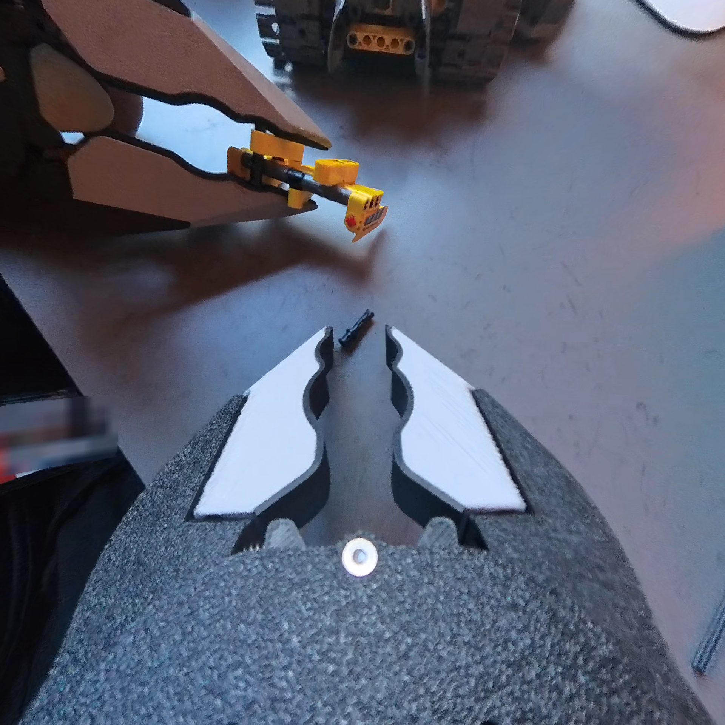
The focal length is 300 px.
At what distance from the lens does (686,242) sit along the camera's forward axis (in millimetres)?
188

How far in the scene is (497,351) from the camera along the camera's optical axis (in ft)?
0.54

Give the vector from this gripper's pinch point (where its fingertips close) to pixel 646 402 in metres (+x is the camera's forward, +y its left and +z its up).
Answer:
(0.007, -0.150, -0.035)

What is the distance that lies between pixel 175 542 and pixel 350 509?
0.10 meters

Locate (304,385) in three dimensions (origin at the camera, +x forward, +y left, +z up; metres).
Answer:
(0.098, 0.018, -0.007)

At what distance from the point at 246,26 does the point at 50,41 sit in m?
0.19

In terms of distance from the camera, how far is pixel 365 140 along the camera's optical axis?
7.89 inches

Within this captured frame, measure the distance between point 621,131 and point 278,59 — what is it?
245 mm

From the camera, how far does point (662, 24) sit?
0.24 meters

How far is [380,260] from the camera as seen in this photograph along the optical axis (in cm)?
17.7

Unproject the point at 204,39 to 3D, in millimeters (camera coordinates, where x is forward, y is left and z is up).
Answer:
(110, 57, 117)

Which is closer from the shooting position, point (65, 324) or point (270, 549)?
point (270, 549)

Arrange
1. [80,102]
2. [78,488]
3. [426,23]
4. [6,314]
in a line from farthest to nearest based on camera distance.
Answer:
[6,314] > [78,488] > [426,23] > [80,102]

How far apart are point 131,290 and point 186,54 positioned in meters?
0.11

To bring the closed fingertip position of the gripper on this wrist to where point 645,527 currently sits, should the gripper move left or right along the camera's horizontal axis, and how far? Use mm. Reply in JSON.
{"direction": "right", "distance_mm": 134}

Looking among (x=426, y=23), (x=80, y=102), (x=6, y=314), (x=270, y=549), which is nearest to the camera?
(x=270, y=549)

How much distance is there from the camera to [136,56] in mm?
106

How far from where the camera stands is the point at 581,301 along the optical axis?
175mm

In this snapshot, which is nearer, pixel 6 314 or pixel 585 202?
pixel 585 202

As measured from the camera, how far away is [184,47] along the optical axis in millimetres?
109

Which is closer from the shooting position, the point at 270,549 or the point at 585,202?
the point at 270,549

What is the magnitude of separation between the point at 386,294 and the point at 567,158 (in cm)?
16.0

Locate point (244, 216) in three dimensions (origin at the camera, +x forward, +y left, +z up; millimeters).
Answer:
(148, 58, 71)

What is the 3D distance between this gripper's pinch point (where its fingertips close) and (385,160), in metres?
0.12

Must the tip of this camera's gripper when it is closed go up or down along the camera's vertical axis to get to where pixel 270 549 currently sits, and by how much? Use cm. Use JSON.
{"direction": "down", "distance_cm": 4.7}

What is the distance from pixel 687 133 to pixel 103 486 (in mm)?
489

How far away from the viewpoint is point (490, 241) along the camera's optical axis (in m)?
0.18
